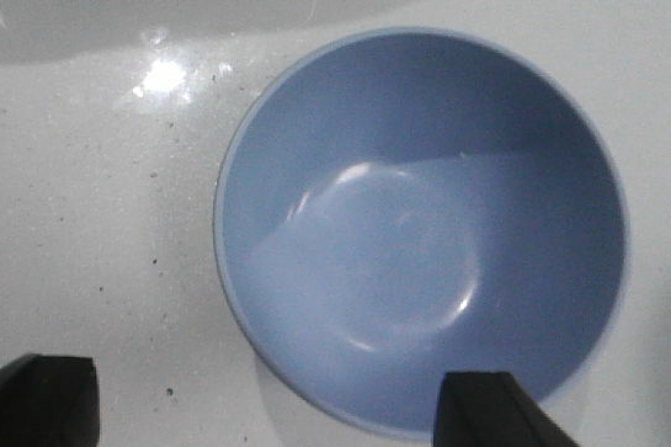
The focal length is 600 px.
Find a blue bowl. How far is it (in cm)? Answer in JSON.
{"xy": [420, 221], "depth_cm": 25.1}
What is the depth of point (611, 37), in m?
0.274
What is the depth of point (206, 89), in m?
0.265
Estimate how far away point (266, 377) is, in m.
0.241
